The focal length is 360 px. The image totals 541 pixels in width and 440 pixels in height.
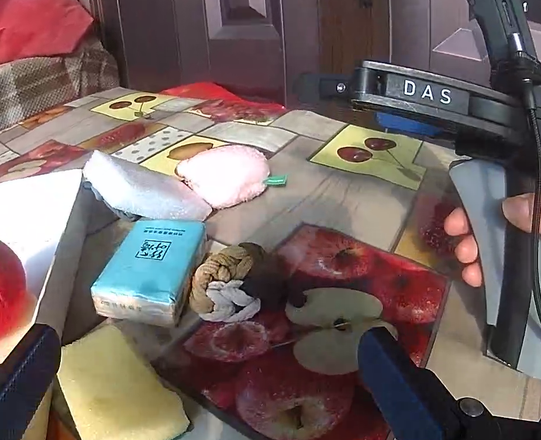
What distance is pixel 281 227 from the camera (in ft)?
0.902

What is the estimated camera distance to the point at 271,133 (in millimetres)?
429

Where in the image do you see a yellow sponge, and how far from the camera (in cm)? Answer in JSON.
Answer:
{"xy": [120, 399], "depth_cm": 12.1}

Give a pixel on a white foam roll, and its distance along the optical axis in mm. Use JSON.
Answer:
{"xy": [144, 194], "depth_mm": 218}

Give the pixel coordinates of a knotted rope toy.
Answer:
(228, 285)

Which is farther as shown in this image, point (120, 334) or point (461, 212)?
point (461, 212)

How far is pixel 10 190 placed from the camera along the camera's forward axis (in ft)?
0.849

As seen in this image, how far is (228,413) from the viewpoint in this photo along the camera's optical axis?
0.149 meters

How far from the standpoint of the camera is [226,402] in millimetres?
153

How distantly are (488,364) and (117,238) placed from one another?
272 mm

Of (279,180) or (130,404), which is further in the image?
(279,180)

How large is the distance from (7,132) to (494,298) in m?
0.682

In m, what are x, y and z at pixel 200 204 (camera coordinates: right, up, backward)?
(-0.052, 0.012, -0.263)

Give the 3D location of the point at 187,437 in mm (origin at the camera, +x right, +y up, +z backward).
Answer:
(-33, -97, -136)

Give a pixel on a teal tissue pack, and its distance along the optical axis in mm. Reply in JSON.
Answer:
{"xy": [150, 271], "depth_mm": 189}

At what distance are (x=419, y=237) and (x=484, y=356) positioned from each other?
11.2cm

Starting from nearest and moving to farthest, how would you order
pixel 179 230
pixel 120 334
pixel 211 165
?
pixel 120 334 → pixel 179 230 → pixel 211 165

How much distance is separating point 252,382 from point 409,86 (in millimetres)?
150

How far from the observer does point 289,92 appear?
773 mm

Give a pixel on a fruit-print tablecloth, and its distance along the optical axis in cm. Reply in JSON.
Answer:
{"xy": [336, 200], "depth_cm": 30.8}

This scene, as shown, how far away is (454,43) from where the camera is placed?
1.725 feet

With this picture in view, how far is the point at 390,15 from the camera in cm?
46.4

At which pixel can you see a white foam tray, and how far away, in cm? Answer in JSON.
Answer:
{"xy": [62, 253], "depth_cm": 18.9}
